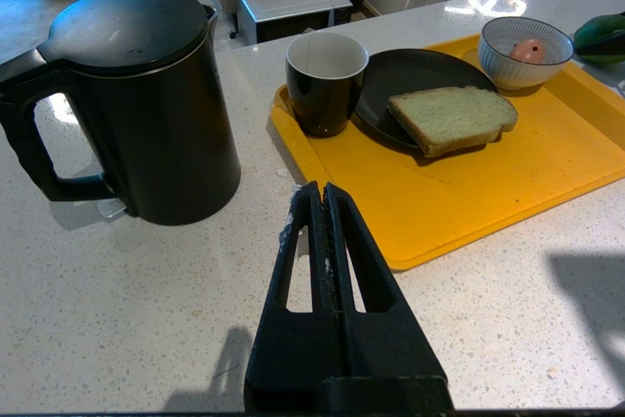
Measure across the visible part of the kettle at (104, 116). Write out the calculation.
Actual size ≈ 16.8 cm
Edge pixels: (4, 132), (223, 98)
Size in the image = √((223 − 4)² + (132 − 98)²) = 222 px
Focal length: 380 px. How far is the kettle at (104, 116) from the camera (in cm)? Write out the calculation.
Depth = focal length × actual size ÷ size in the image = 380 × 16.8 ÷ 222 = 28.8 cm
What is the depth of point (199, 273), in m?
0.369
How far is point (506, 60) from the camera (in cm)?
47.8
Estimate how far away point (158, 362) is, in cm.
32.2
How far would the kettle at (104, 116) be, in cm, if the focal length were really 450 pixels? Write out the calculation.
Depth = focal length × actual size ÷ size in the image = 450 × 16.8 ÷ 222 = 34.1 cm
